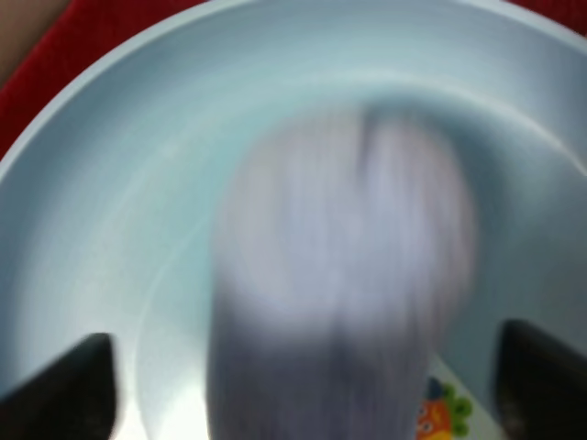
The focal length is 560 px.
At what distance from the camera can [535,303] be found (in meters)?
0.161

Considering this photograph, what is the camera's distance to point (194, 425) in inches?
6.85

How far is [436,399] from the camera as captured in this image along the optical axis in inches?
6.51

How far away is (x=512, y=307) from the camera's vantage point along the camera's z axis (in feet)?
0.533

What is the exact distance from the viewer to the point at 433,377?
165 mm

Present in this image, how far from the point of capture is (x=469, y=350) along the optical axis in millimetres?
165

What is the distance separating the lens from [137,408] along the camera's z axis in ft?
0.579

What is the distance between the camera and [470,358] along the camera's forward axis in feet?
0.540
